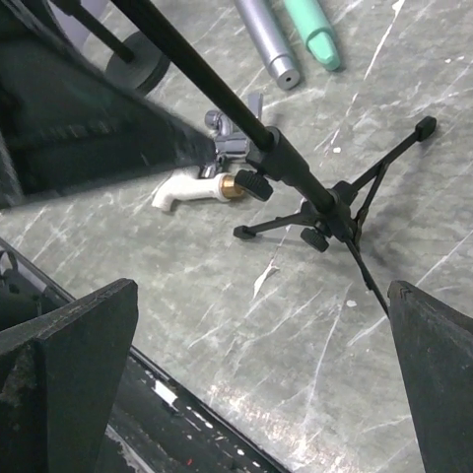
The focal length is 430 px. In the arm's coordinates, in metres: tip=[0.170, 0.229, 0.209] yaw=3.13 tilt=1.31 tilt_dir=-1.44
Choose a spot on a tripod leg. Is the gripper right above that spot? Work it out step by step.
Tripod leg: pixel (246, 232)
Spot straight below the gripper: (399, 355)
Error right in the picture ≈ -0.123 m
Error up in the picture ≈ 0.116 m
Picture right, in the arm's axes = (cos(yaw), sin(yaw)) = (cos(3.13), sin(3.13)) = (-1.000, 0.012)
Picture up, in the arm's axes = (-sin(yaw), cos(yaw)) = (-0.012, -1.000)
Move = error right × picture right + error up × picture up = -0.123 × (-1.000, 0.012) + 0.116 × (-0.012, -1.000) = (0.122, -0.117) m
Goal = tip + move = (0.170, 0.229) + (0.122, -0.117) = (0.292, 0.112) m
Length of the move = √(0.122² + (-0.117)²) = 0.169 m
Lined up (within 0.02 m)? 0.169 ≥ 0.02, so no
